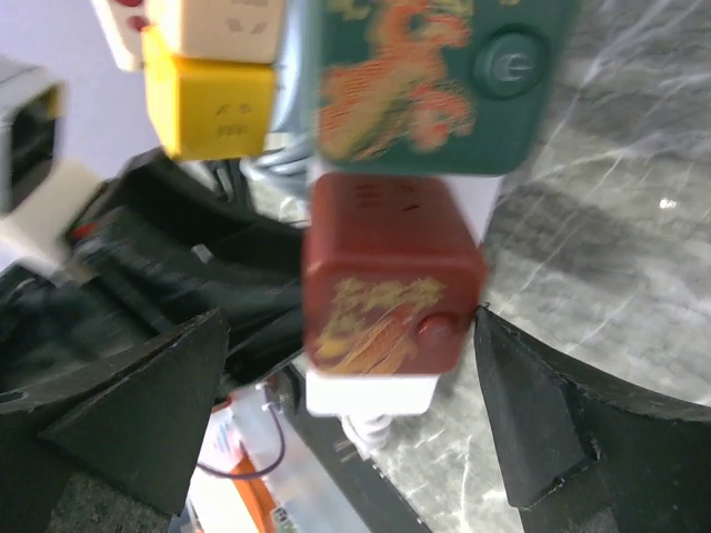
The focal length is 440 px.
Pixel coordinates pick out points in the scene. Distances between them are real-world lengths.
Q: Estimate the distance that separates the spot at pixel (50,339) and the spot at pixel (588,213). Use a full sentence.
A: The spot at pixel (50,339) and the spot at pixel (588,213) sit about 239 millimeters from each other.
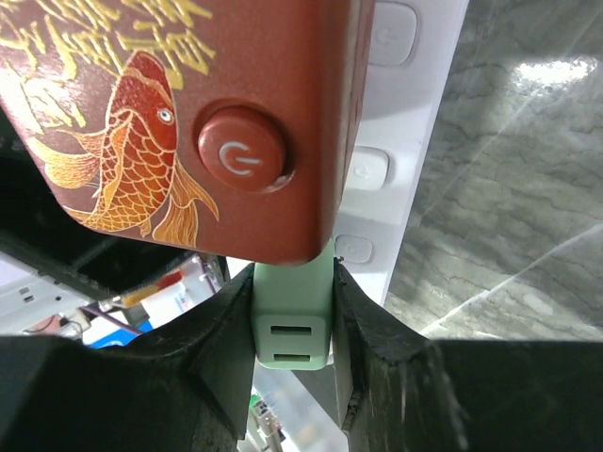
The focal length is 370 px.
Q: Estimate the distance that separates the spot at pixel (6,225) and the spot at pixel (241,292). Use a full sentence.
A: The spot at pixel (6,225) and the spot at pixel (241,292) sit about 67 millimeters from each other.
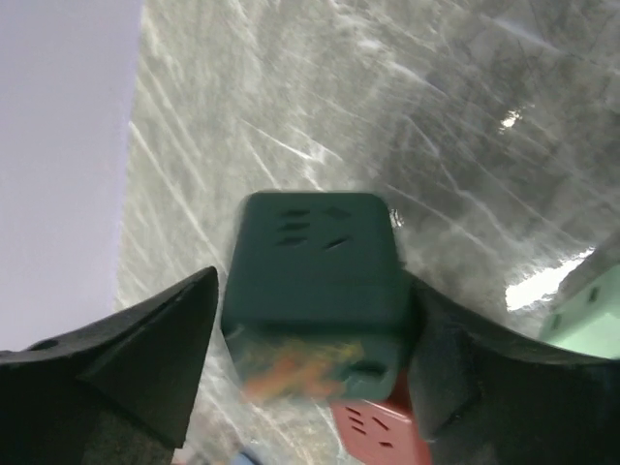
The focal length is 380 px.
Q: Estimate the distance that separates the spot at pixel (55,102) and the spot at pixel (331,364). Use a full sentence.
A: The spot at pixel (55,102) and the spot at pixel (331,364) sit about 235 millimeters from each other.
